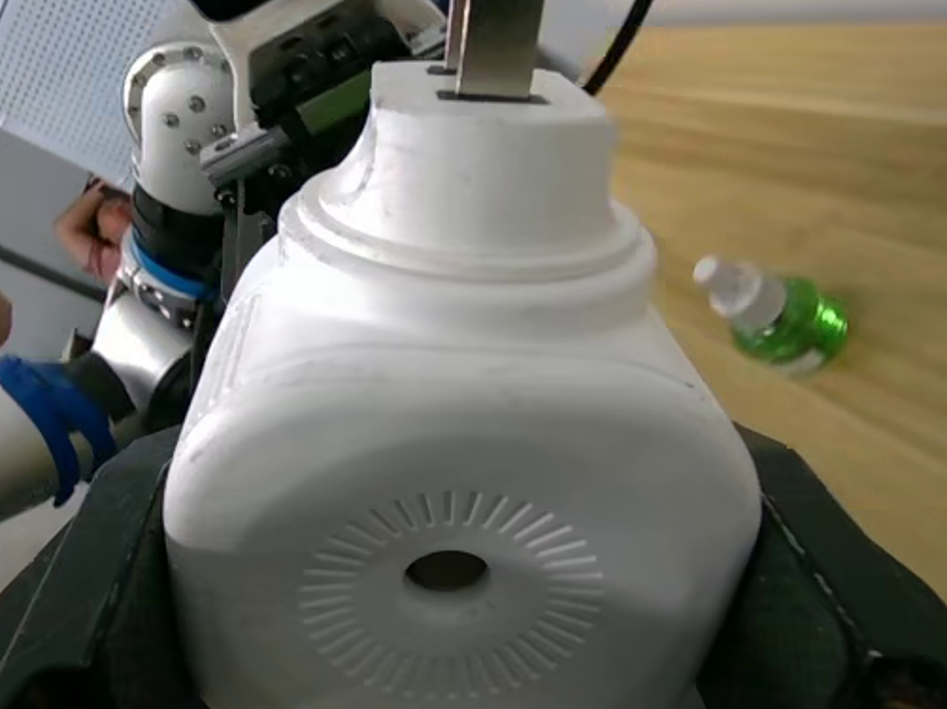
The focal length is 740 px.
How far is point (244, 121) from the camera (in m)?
0.178
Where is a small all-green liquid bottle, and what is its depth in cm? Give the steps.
Location: (785, 325)
Opposite edges: (694, 273), (838, 348)
Apparent span = sqrt((838 - 694)^2 + (348 - 273)^2) = 162 px
Actual span: about 7.5 cm
Distance from the camera = focal length * actual span / apparent span = 740 * 7.5 / 162 = 34.3 cm
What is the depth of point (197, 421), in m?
0.067
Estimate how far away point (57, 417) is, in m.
0.311
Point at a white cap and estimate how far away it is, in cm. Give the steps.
Location: (747, 296)
Opposite edges: (695, 269), (778, 314)
Apparent span = sqrt((778 - 695)^2 + (314 - 269)^2) = 94 px
Actual span: about 4.2 cm
Distance from the camera = focal length * actual span / apparent span = 740 * 4.2 / 94 = 33.1 cm
